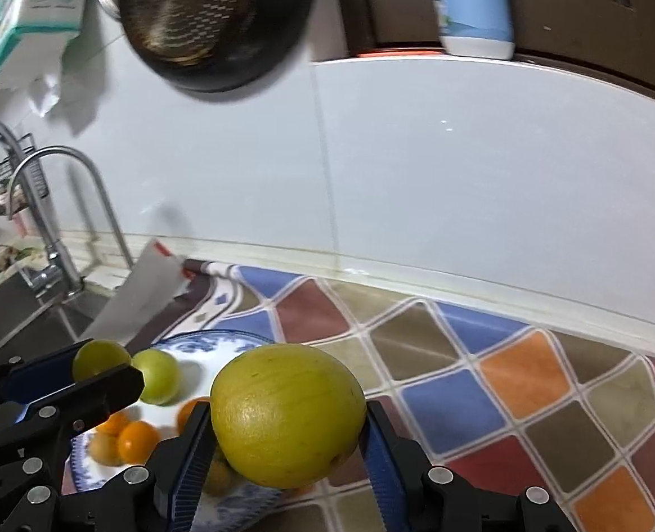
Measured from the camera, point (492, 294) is 286 mm away.
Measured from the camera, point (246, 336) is 324 mm away.
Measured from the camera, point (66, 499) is 53 mm away.
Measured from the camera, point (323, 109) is 277 mm away.
